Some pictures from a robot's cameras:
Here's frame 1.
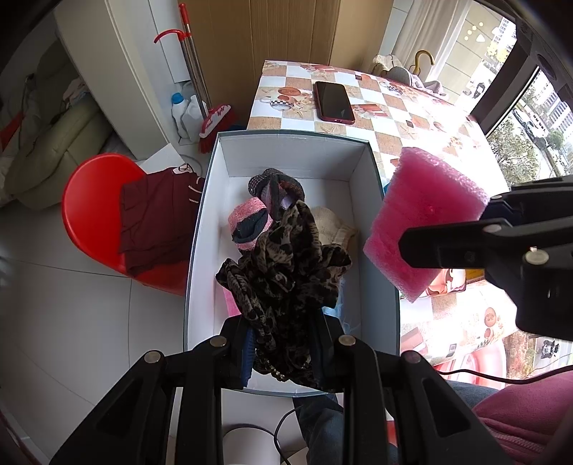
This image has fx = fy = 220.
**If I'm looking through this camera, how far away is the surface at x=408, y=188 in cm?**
8.6 centimeters.

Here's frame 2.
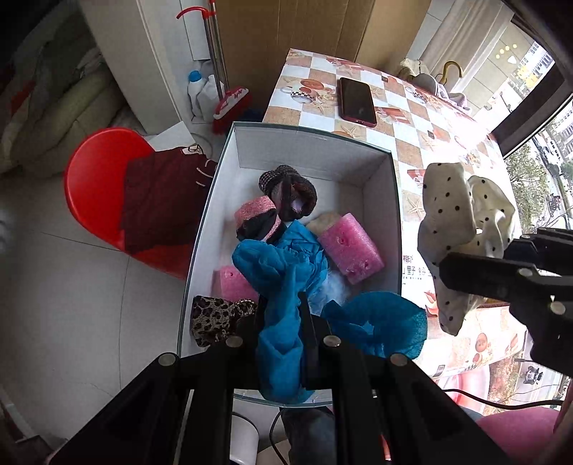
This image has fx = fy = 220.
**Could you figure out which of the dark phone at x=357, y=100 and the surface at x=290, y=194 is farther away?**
The dark phone at x=357, y=100.

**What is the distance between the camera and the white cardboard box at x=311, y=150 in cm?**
27.2 centimeters.

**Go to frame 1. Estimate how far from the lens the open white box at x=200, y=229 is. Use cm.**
22.0 centimeters.

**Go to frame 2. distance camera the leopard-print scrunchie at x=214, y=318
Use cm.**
19.9 centimeters.

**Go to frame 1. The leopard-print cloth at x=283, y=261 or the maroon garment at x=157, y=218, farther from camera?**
The maroon garment.

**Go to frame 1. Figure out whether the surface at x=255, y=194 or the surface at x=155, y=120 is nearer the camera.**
The surface at x=255, y=194.

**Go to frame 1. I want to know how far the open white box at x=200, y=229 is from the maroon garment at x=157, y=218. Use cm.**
45.6 centimeters.

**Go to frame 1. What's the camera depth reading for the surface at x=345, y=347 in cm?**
7.2 centimeters.

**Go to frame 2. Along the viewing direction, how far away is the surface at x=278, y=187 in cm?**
25.7 centimeters.

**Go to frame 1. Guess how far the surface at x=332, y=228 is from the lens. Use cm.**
28.8 centimeters.

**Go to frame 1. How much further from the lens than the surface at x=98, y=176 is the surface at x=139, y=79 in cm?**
12.0 centimeters.

